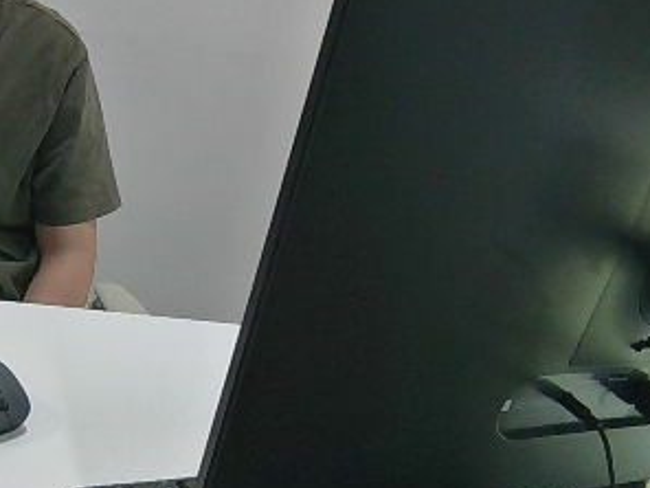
From the camera's point of view, is the surface at (440, 370) more than 30 centimetres away?
yes

Which one is closer to the lens, the surface at (321, 242) or the surface at (124, 431), in this image?
the surface at (321, 242)

Camera distance of the surface at (486, 392) (cm)?
56.6 centimetres

